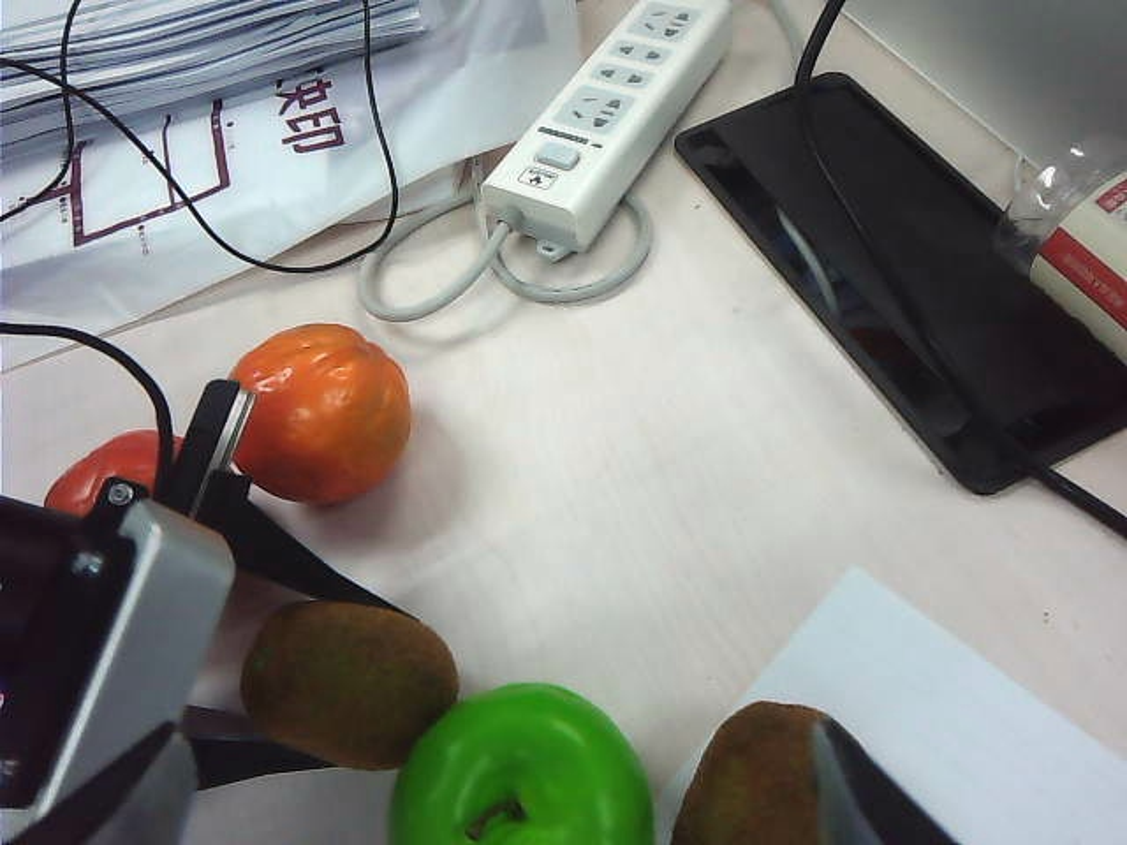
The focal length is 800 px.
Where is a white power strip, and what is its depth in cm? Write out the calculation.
Pixel: (608, 108)
Edges: (565, 85), (655, 152)
Apparent size = √((655 - 565)² + (152 - 85)²) = 112 px
Actual size ≈ 6.2 cm
Depth = focal length · actual size / apparent size = 800 · 6.2 / 112 = 44.3 cm
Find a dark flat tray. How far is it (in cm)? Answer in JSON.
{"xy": [916, 282], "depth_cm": 38.0}
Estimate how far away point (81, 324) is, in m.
0.454
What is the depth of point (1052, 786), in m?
0.274
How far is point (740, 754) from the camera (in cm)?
25.1
